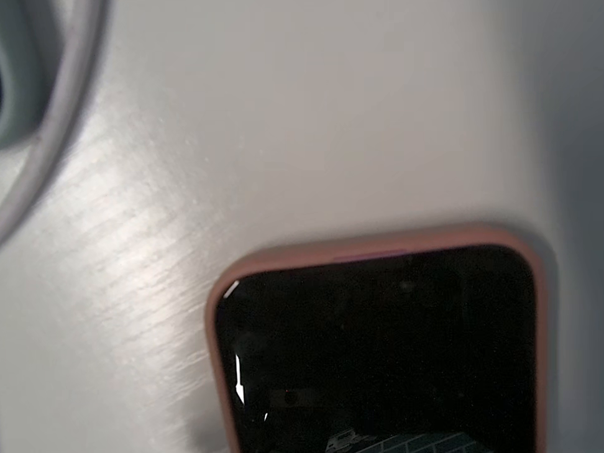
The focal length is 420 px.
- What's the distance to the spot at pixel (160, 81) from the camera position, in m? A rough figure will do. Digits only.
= 0.09
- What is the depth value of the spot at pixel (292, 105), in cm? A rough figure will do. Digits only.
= 9
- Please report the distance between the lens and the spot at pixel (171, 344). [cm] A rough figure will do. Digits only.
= 10
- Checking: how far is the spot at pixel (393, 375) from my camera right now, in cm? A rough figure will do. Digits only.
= 9
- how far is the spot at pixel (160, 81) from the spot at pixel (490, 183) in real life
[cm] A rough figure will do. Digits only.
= 7
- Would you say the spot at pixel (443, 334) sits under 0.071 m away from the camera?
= no
